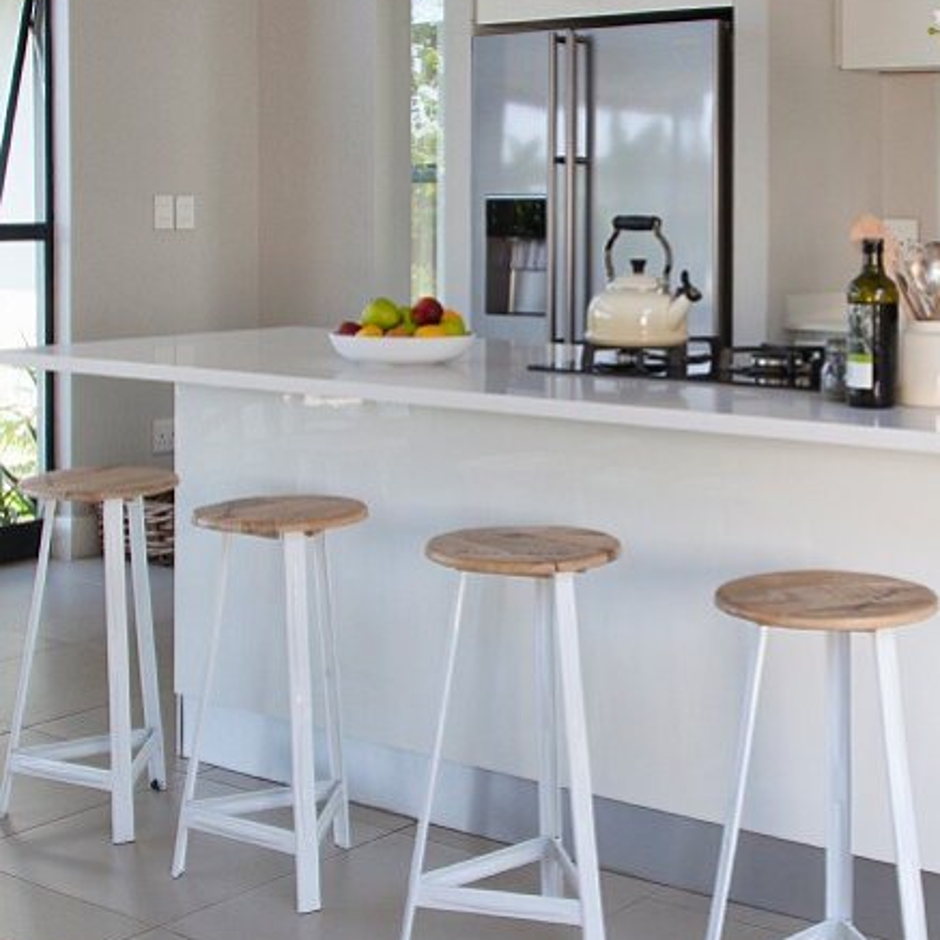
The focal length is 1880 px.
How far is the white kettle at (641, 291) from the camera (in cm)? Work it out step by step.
Edge pixels: (644, 214), (644, 351)
Physical span ≈ 26.6 cm
Span in pixels = 351 - 214 = 137 px
Depth = focal length * physical span / span in pixels = 1880 * 26.6 / 137 = 365.0 cm
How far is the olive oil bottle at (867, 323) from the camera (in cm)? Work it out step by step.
Edge pixels: (876, 237), (869, 408)
Physical span ≈ 28.3 cm
Span in pixels = sqrt((876 - 869)^2 + (408 - 237)^2) = 171 px
Depth = focal length * physical span / span in pixels = 1880 * 28.3 / 171 = 311.1 cm
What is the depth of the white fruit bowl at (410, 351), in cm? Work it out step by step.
Edge pixels: (329, 342), (473, 343)
Physical span ≈ 29.3 cm
Span in pixels = sqrt((473 - 329)^2 + (343 - 342)^2) = 144 px
Depth = focal length * physical span / span in pixels = 1880 * 29.3 / 144 = 382.5 cm
